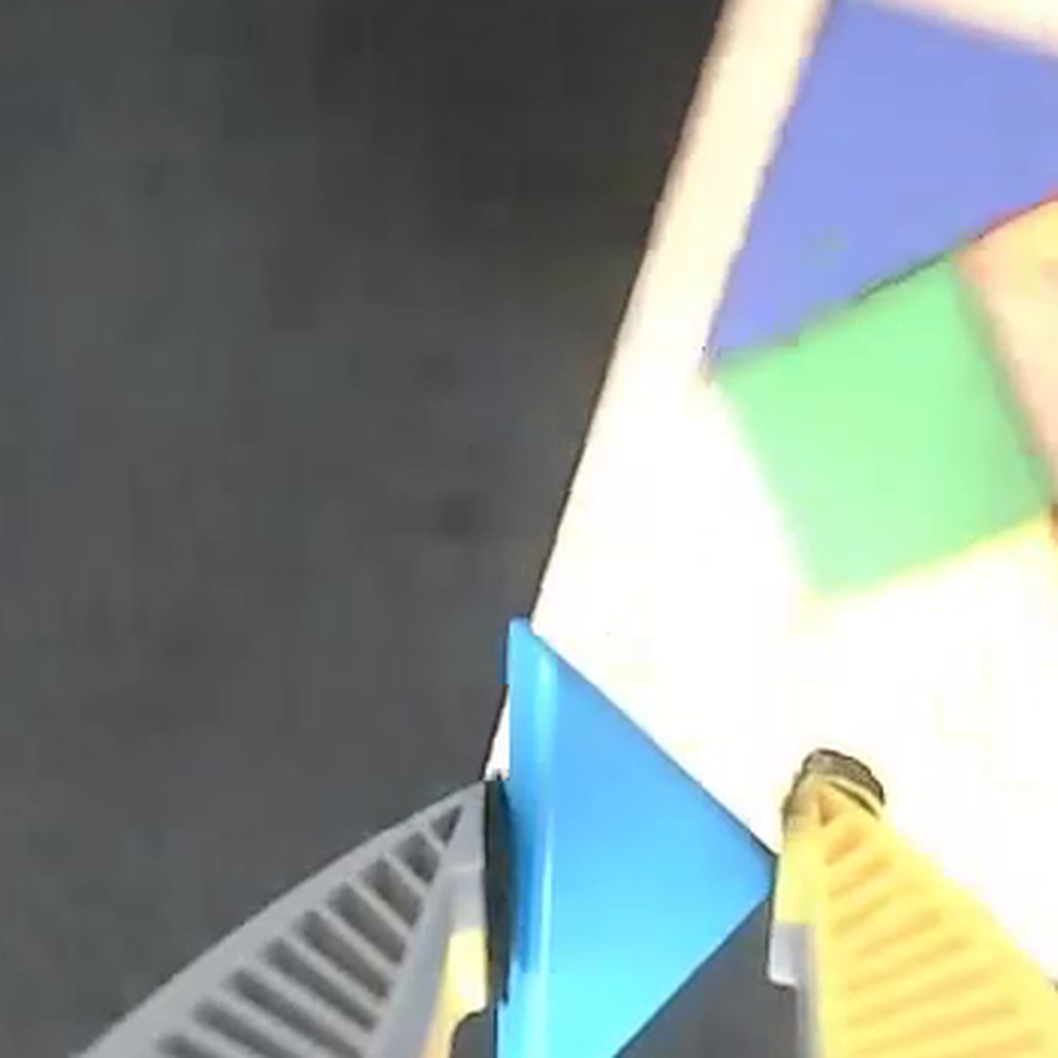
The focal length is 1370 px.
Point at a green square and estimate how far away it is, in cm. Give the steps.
Position in the image: (884, 426)
Edge pixels: (835, 315), (945, 556)
Size in pixels = sqrt((945 - 835)^2 + (556 - 315)^2) = 265 px
Actual size: about 3.5 cm
Depth = focal length * actual size / size in pixels = 1370 * 3.5 / 265 = 18.1 cm
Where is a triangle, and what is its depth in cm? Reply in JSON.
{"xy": [929, 125], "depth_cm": 16.5}
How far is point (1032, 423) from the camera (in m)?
0.174
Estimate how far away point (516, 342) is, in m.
0.181
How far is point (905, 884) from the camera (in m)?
0.112
